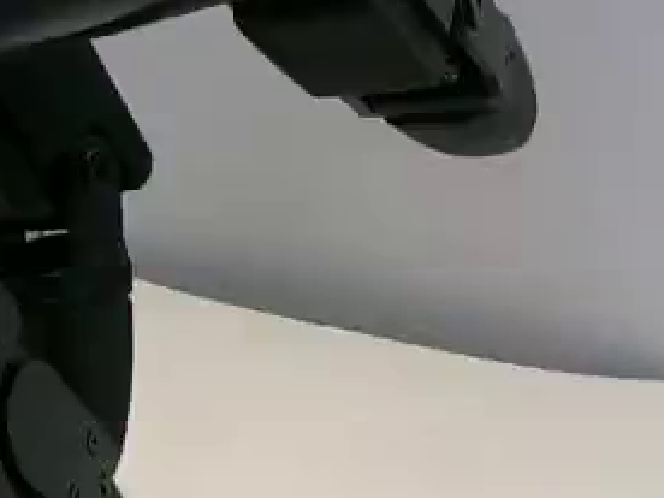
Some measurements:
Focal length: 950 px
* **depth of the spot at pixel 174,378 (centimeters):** 40.2
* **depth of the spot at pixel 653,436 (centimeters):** 43.8
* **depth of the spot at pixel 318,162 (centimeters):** 49.9
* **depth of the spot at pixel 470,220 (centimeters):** 50.4
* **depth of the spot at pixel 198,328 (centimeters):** 45.8
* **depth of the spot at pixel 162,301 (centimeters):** 47.8
